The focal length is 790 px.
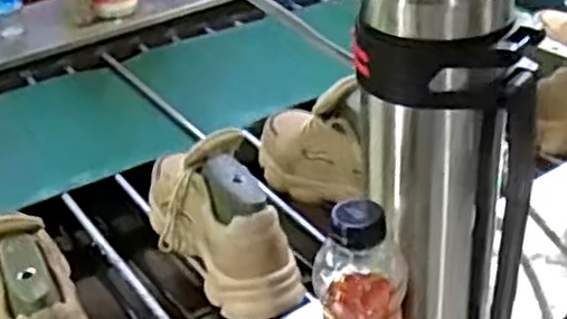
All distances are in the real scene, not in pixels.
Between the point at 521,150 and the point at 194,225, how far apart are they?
1.386ft

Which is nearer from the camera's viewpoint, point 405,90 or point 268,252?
point 405,90

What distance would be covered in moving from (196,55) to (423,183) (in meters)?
0.862

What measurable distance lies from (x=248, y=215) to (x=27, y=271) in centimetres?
21.6

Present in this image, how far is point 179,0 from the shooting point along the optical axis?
149.9 centimetres

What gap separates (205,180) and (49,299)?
0.221m

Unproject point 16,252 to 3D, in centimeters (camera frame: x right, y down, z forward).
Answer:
(-25.3, 8.8, 74.7)

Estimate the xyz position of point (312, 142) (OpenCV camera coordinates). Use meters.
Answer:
(0.037, -0.021, 0.992)

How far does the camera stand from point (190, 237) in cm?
88.6

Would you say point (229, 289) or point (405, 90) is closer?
point (405, 90)

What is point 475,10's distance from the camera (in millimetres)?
524

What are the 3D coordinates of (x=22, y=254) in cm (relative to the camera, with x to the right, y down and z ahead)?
(-24.6, 9.0, 74.6)

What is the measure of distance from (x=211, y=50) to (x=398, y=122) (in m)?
0.861

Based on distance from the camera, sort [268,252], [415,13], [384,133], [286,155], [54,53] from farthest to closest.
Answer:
[54,53]
[286,155]
[268,252]
[384,133]
[415,13]

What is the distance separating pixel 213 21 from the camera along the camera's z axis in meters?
1.491

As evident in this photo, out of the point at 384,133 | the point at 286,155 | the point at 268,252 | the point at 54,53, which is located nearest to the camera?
the point at 384,133

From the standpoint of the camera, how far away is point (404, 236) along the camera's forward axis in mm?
620

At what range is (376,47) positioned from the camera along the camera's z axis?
54.9 centimetres

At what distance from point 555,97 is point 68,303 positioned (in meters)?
0.657

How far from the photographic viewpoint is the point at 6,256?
746mm

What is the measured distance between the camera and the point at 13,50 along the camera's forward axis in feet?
4.643

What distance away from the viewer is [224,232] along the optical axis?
816mm

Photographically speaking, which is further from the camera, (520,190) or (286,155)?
(286,155)
